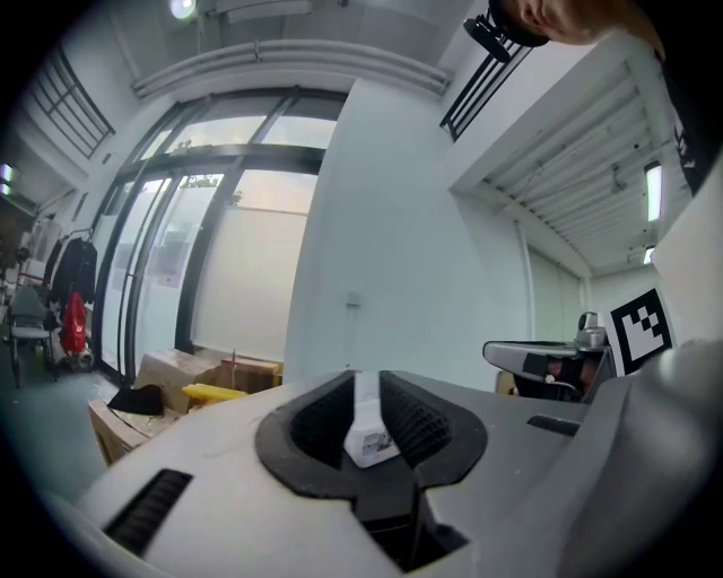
Query: What's the depth to the spot at pixel 227,167, in cm? Return JSON.
Result: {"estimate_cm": 127}
Query: Could you estimate how far the spot at pixel 436,186 is from the camera, in cm? Return JSON.
Result: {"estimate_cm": 139}
Query: In this picture, how far from the camera is the spot at pixel 488,182, in cm? Return JSON.
Result: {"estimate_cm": 151}
Query: Please tell me the depth of the spot at pixel 480,331 as seen from the camera. Use cm. Return JSON.
Result: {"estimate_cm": 124}
Query: How far back from the lens is the spot at pixel 414,172, in cm? Return JSON.
Result: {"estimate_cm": 136}
